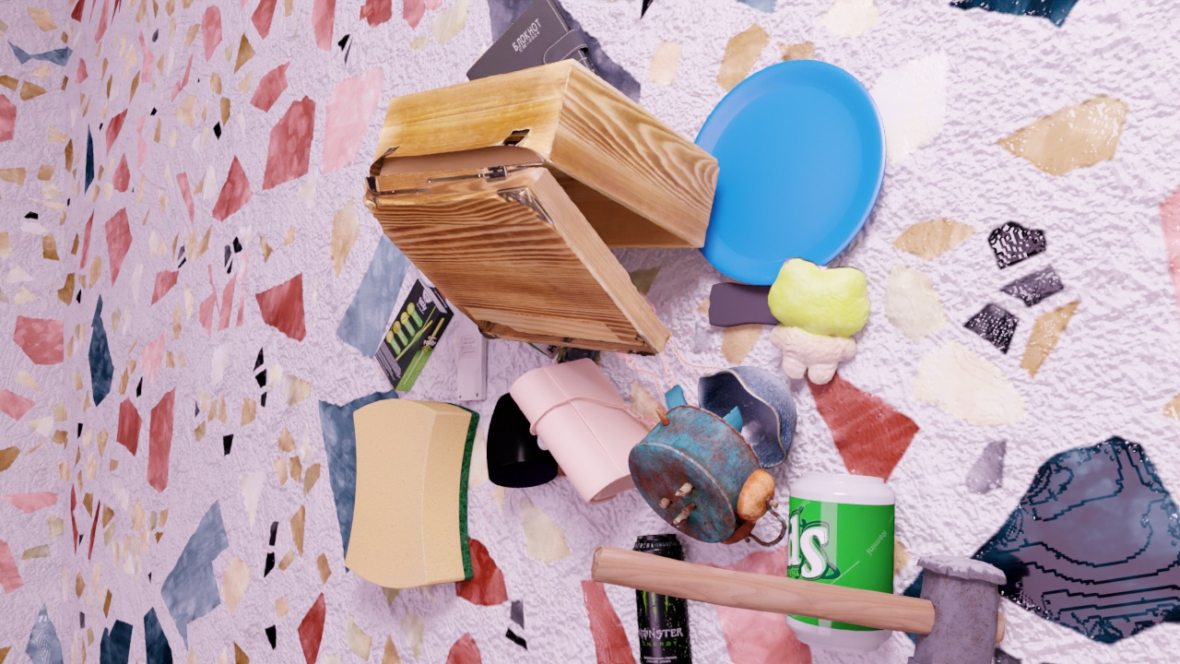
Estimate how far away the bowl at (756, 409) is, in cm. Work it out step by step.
Opposite edges: (702, 376), (785, 458)
Actual size ≈ 11.1 cm
Size in the image = √((785 − 702)² + (458 − 376)²) = 117 px
Focal length ≈ 850 px
Depth = focal length × actual size ÷ size in the image = 850 × 11.1 ÷ 117 = 80.6 cm
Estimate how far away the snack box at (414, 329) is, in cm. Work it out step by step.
Opposite edges: (437, 291), (387, 378)
Actual size ≈ 14.9 cm
Size in the image = √((437 − 387)² + (378 − 291)²) = 100 px
Depth = focal length × actual size ÷ size in the image = 850 × 14.9 ÷ 100 = 126.7 cm
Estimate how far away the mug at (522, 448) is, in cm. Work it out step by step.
Opposite edges: (499, 398), (554, 479)
Actual size ≈ 11.7 cm
Size in the image = √((554 − 499)² + (479 − 398)²) = 98 px
Depth = focal length × actual size ÷ size in the image = 850 × 11.7 ÷ 98 = 101.5 cm
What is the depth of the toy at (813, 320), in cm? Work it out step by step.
Opposite edges: (817, 265), (817, 384)
Actual size ≈ 11.1 cm
Size in the image = 384 − 265 = 119 px
Depth = focal length × actual size ÷ size in the image = 850 × 11.1 ÷ 119 = 79.3 cm
